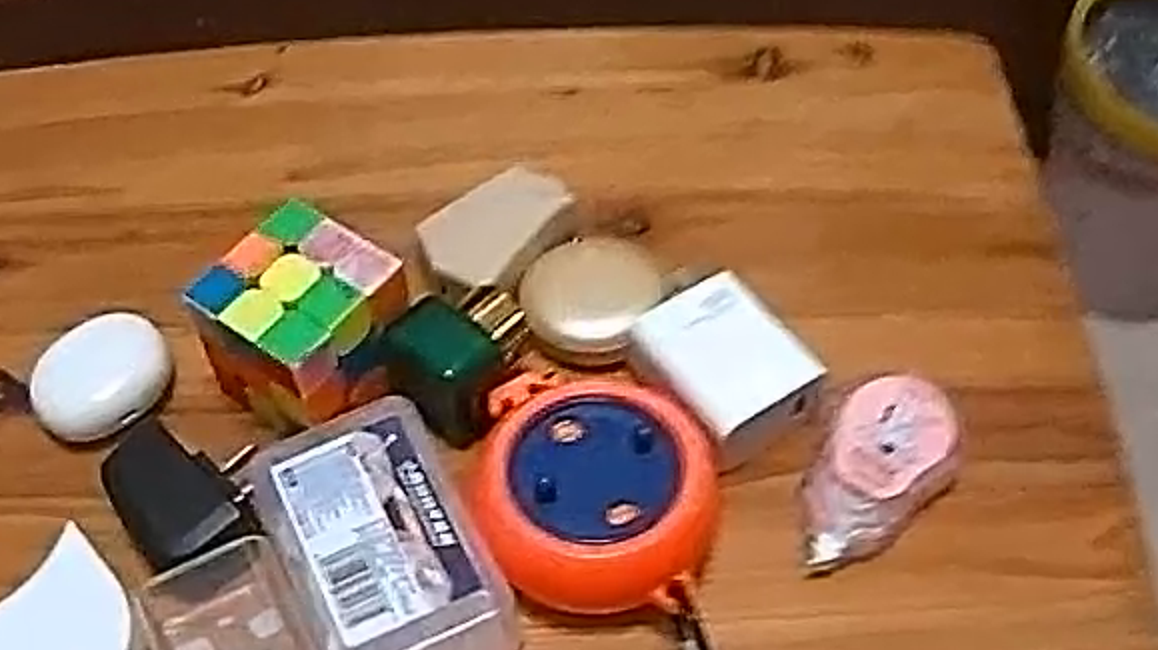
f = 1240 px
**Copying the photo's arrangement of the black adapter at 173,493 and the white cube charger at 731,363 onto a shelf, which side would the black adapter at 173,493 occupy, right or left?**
Left

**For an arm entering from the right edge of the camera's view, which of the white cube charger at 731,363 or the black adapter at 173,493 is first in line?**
The white cube charger

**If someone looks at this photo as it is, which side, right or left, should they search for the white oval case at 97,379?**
Left

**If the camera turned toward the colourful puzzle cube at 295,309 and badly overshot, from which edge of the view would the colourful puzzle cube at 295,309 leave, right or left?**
Right

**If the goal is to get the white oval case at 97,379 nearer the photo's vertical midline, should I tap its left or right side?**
Left

